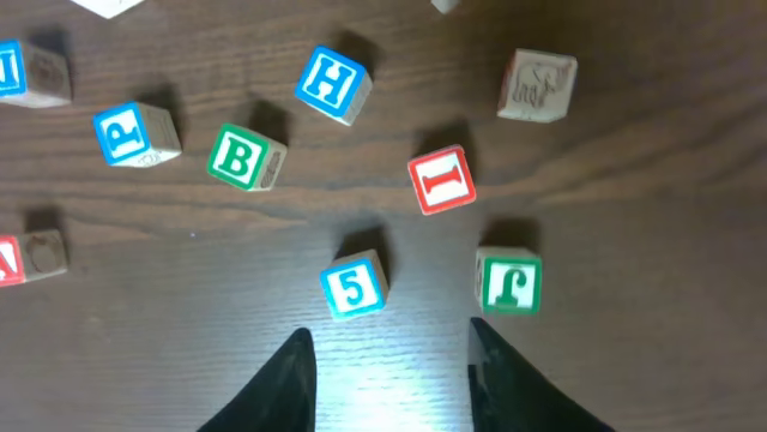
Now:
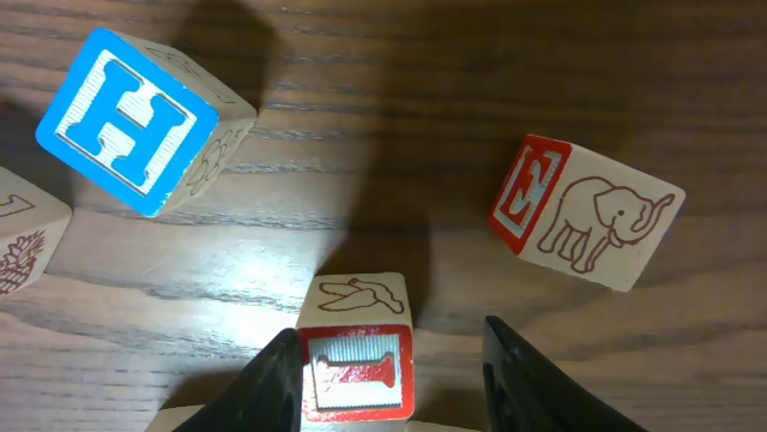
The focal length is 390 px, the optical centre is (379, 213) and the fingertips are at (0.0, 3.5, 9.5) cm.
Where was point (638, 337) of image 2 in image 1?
[605, 169]
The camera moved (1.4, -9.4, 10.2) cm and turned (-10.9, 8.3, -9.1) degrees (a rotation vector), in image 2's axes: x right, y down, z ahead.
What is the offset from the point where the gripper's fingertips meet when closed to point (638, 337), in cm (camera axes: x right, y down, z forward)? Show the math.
In image 1: (605, 169)
Lens distortion: small
Corrected for the turn = (605, 169) rotated by (10.9, -8.3, 9.1) degrees = (550, 129)
Shift in y = 129 − 337 = -208 px
Pixels from centre = 129 − 213 = -84 px
Depth = (focal length × move down − pixels from centre × move ahead) ÷ shift = (390 × (-9.4) − (-84) × 10.2) ÷ (-208) = (-3666 − (-856.8)) ÷ (-208) = -2809.2 ÷ (-208) = 13.5 cm
Right of the camera = (x − centre x) × depth ÷ focal length = (638 − 379) × 13.5 ÷ 390 = 9.0 cm
Down from the camera = (y − centre y) × depth ÷ focal length = (337 − 213) × 13.5 ÷ 390 = 4.3 cm
From the fingertips = (right, down, depth) − fingertips = (9.0, 4.3, 13.5) − (0.0, 3.5, 9.5) = (9.0, 0.8, 4.0) cm
Between the fingers? no
